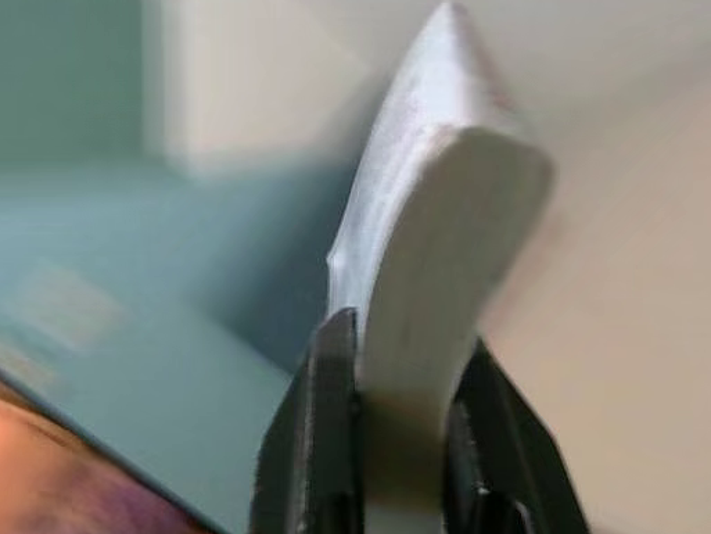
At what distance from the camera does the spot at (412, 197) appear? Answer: 6.5 cm
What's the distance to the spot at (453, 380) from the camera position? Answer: 7.2 cm
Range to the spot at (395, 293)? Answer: 7.0 cm
